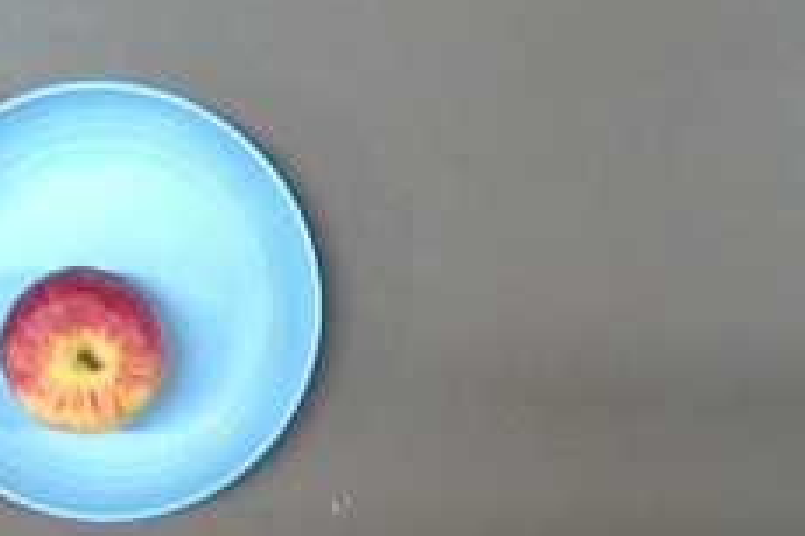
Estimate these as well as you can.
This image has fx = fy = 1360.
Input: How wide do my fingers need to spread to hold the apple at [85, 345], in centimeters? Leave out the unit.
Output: 6.8
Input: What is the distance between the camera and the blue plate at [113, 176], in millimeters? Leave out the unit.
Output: 625
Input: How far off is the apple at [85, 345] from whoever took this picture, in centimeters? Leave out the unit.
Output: 57.5
